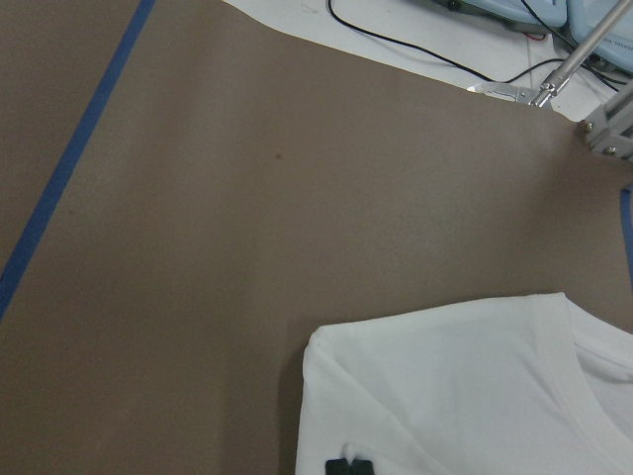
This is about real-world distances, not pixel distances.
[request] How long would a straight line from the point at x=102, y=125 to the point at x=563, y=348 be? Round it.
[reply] around 33 cm
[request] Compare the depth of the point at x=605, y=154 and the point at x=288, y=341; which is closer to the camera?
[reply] the point at x=288, y=341
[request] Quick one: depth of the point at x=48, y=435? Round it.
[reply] around 22 cm
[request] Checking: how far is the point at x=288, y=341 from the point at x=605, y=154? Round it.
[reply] around 31 cm
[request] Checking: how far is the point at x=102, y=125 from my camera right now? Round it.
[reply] around 29 cm
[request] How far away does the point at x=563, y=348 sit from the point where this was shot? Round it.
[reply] around 30 cm
